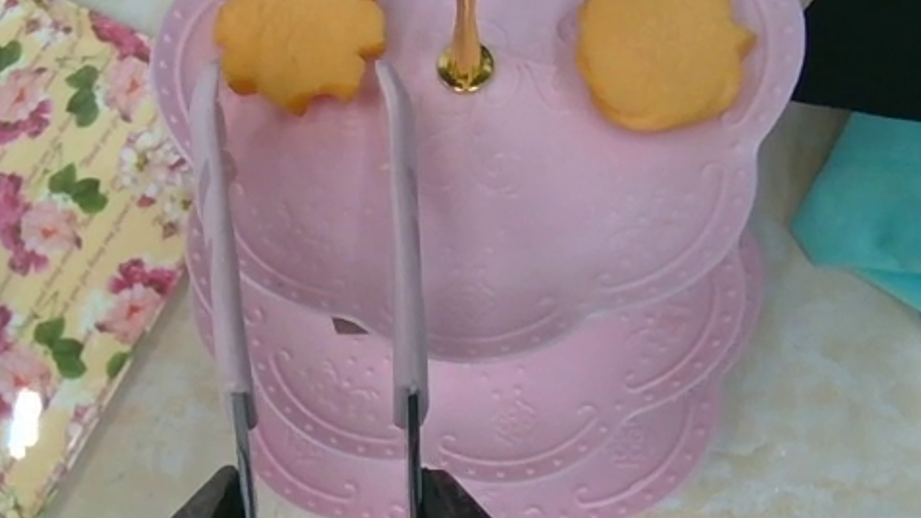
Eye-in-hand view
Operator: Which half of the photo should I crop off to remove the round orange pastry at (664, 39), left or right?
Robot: Right
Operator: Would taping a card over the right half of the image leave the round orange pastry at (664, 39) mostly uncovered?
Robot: No
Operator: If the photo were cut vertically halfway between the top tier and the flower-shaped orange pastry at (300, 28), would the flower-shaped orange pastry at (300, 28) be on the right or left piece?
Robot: Left
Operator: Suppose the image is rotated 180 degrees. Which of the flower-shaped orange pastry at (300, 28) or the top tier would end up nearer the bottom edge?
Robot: The flower-shaped orange pastry
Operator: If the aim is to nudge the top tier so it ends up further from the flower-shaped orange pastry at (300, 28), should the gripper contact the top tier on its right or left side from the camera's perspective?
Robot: Left
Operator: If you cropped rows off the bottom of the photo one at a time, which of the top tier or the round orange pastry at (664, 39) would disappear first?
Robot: The top tier
